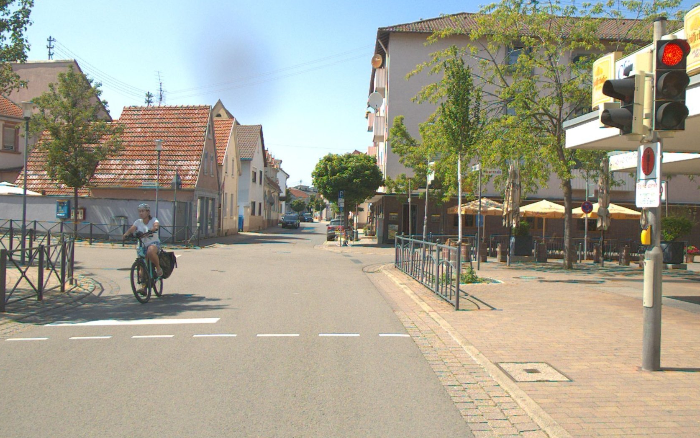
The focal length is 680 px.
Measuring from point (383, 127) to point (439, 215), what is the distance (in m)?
6.23

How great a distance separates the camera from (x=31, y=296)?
12.6 meters

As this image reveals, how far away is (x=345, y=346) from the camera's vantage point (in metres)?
7.59

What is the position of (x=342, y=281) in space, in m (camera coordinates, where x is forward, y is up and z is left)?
(16.08, -1.41, 0.18)

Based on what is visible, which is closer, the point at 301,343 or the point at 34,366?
the point at 34,366

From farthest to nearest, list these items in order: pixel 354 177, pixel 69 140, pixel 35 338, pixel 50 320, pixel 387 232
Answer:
pixel 387 232
pixel 354 177
pixel 69 140
pixel 50 320
pixel 35 338

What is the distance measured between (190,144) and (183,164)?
1.43 metres

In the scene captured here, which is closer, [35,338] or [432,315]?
[35,338]

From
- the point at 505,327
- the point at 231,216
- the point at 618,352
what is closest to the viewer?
the point at 618,352

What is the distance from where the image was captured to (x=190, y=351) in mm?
7408

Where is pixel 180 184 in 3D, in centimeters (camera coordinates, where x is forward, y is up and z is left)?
(3328, 161, 834)

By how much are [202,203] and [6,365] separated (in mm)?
33654

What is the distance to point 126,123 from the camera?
4143 centimetres

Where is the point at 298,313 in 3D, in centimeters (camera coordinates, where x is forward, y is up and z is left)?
(1040, -137, 78)

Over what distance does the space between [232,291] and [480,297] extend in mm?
5033

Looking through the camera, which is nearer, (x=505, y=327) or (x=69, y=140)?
(x=505, y=327)

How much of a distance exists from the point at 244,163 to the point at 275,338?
5024 cm

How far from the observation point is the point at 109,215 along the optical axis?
34.0 m

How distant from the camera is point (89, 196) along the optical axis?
3887cm

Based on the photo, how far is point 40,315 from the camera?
10.4 m

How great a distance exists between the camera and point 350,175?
3721 cm

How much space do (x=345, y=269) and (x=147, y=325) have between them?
37.9 feet

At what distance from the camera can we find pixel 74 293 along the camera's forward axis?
527 inches
